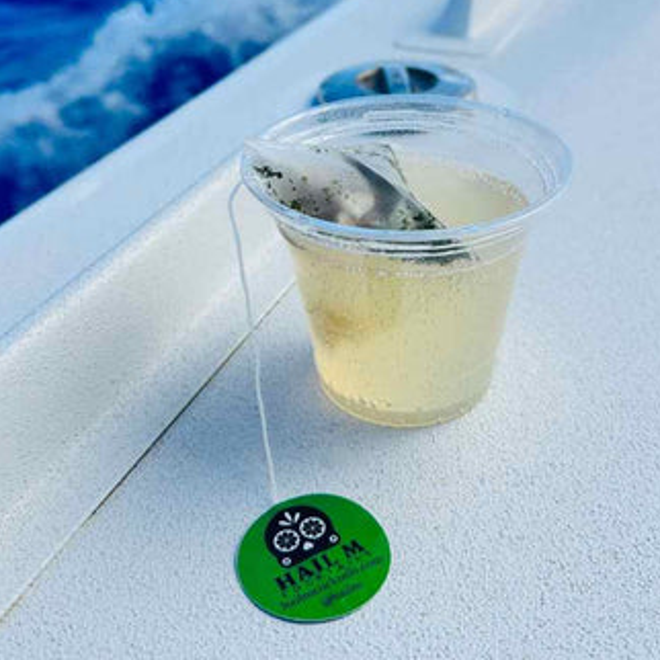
Prompt: Estimate how far from the lens the green round tea tag is. No need to be exact.
Response: 13 in.

Prompt: the clear plastic cup how wide
No need to be exact.
Response: 4 in.

Prompt: depth check: the clear plastic cup vs the tea bag string, which is farther
Response: The tea bag string.

Prompt: How long is it, the tea bag string? No need to be exact.
Response: 4 in.

